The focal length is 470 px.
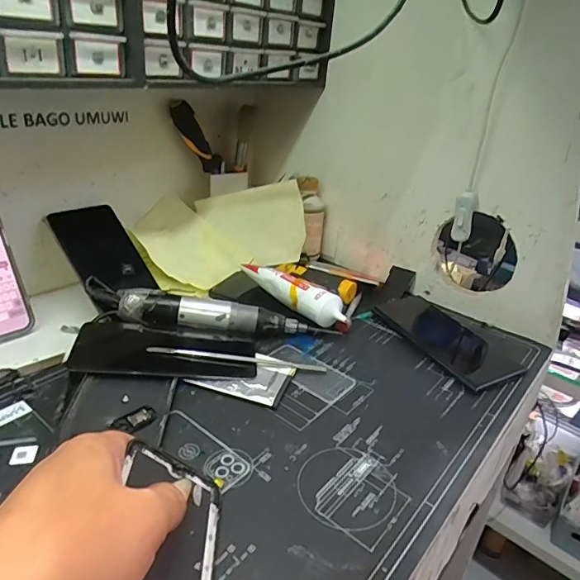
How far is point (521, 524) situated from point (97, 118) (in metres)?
0.981

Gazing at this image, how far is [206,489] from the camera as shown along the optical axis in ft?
1.060

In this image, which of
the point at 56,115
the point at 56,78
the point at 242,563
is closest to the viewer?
the point at 242,563

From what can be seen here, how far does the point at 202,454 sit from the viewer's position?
36.1 cm

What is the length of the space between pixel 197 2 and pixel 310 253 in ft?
1.099

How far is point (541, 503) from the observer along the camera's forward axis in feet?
2.989

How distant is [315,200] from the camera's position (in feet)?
2.157

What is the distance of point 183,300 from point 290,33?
1.096 ft

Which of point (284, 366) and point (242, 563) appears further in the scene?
point (284, 366)

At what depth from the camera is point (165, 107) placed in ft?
1.943

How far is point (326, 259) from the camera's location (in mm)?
710

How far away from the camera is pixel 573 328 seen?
0.965 meters

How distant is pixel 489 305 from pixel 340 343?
20.1cm

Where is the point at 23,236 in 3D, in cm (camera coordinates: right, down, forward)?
(-28.9, -5.8, 51.3)

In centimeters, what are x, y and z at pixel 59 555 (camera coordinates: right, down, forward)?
(-9.1, 10.5, 18.7)

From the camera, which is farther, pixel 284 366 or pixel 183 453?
pixel 284 366

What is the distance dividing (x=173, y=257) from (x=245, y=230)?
10.1cm

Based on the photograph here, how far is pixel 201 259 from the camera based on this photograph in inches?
24.58

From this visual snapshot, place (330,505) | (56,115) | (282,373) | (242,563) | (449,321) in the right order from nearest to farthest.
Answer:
(242,563), (330,505), (282,373), (56,115), (449,321)

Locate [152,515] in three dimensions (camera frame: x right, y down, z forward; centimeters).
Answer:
(-6.5, 10.6, 22.3)

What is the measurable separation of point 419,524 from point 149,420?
21.6 cm

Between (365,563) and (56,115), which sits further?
(56,115)

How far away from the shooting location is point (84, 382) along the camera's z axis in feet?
1.319
